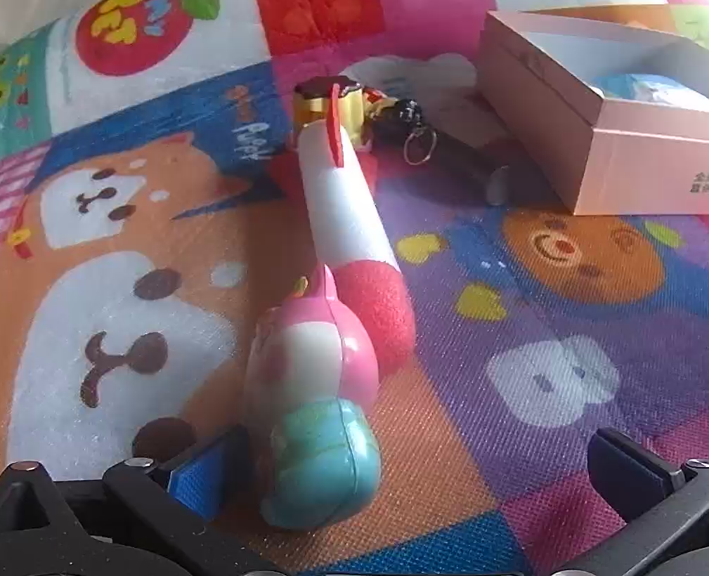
How far is the surface at column 224, row 471 located from the surface at column 402, row 353? (Unit: cm) Return JSON.
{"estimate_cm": 7.4}
Find the depth of the surface at column 402, row 353. (Unit: cm) Return JSON.
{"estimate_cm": 17.2}
Kindly provide the distance between the surface at column 545, row 112 and the surface at column 38, row 36. (Unit: cm) Return JSON.
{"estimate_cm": 46.4}
Distance of the surface at column 433, row 225 relative to the surface at column 633, row 21? (Unit: cm) Return JSON.
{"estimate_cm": 36.5}
What's the camera depth reading for the surface at column 38, row 36? (Unit: cm) Return JSON.
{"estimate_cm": 40.4}
what depth is the surface at column 633, row 21 at
(Unit: cm) Return JSON.
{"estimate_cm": 41.7}
What's the camera depth reading for the surface at column 368, row 542? (Unit: cm) Return JSON.
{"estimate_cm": 13.5}
